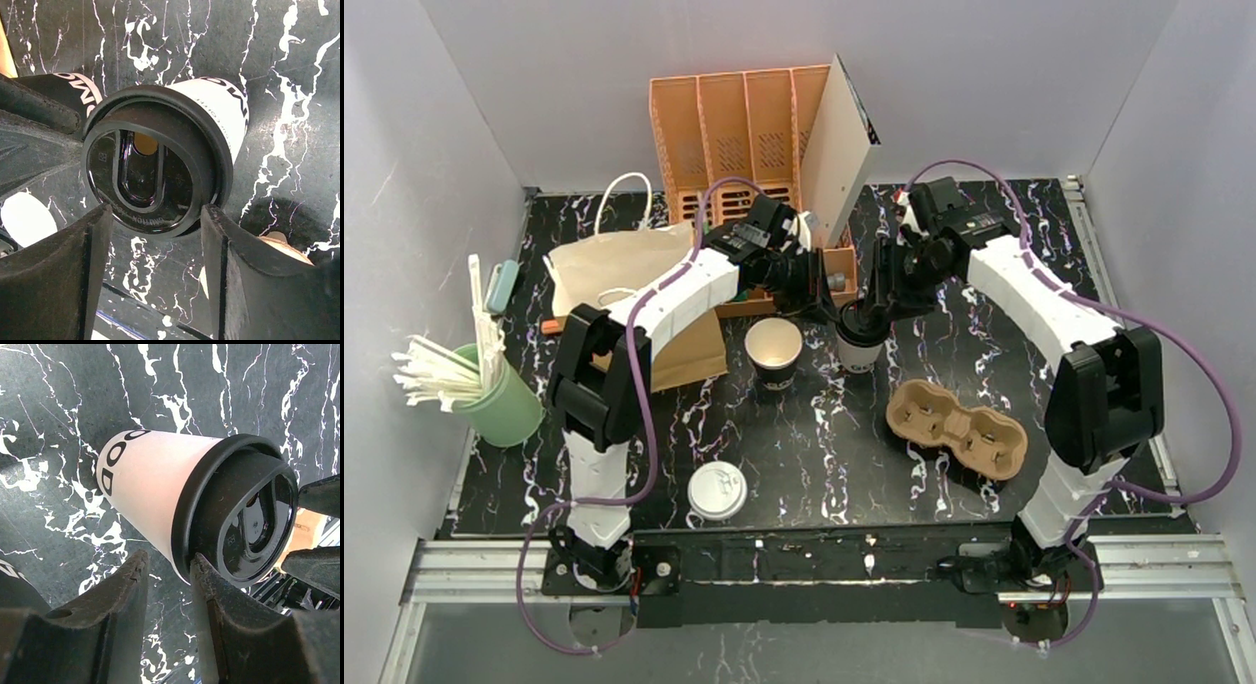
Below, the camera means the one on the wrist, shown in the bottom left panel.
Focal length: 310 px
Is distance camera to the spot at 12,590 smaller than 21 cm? yes
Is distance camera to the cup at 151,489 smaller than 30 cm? yes
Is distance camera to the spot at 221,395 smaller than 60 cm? yes
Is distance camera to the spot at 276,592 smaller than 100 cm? yes
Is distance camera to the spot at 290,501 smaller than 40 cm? yes
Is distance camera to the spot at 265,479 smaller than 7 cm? no
